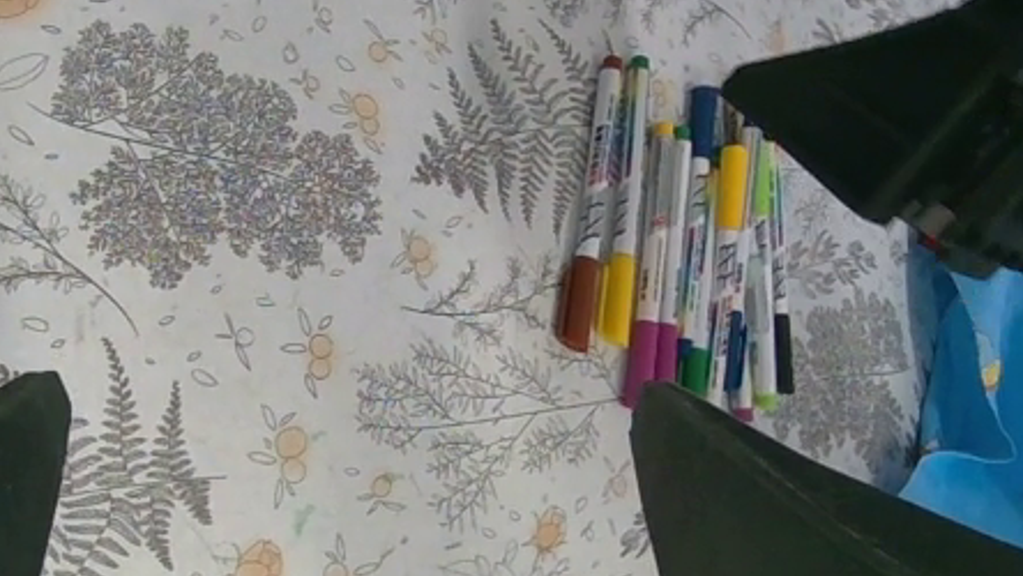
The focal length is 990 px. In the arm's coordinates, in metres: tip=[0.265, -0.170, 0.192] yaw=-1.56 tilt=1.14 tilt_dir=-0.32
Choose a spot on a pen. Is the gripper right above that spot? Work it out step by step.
Pen: at (597, 192)
Going straight down, the gripper lands at: (8, 414)
Offset right in the picture ≈ 0.257 m
Offset up in the picture ≈ 0.103 m
Picture right, in the arm's axes = (cos(yaw), sin(yaw)) = (cos(-1.56), sin(-1.56)) = (0.011, -1.000)
Picture up, in the arm's axes = (-sin(yaw), cos(yaw)) = (1.000, 0.011)
Move = offset right * picture right + offset up * picture up = 0.257 * (0.011, -1.000) + 0.103 * (1.000, 0.011) = (0.106, -0.256) m
Target = tip + move = (0.265, -0.170) + (0.106, -0.256) = (0.371, -0.426) m
Length of the move = sqrt(0.106^2 + (-0.256)^2) = 0.277 m
Lined up (within 0.02 m)? 0.277 >= 0.02, so no
